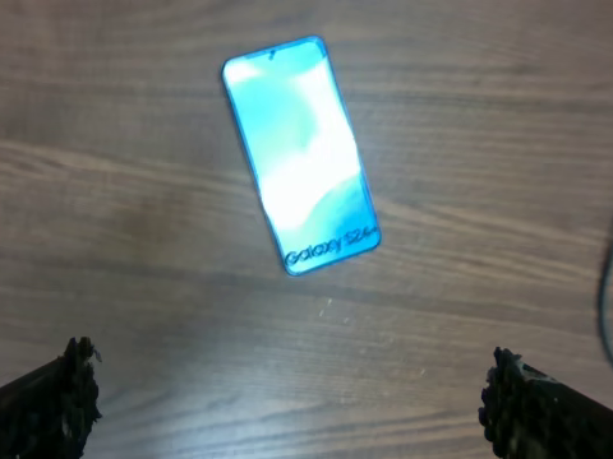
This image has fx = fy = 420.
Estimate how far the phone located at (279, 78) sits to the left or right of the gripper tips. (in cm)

left by 1.2

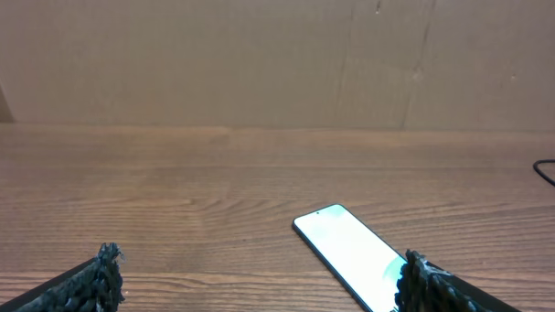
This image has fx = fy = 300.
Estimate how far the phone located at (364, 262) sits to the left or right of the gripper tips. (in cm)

right by 10.3

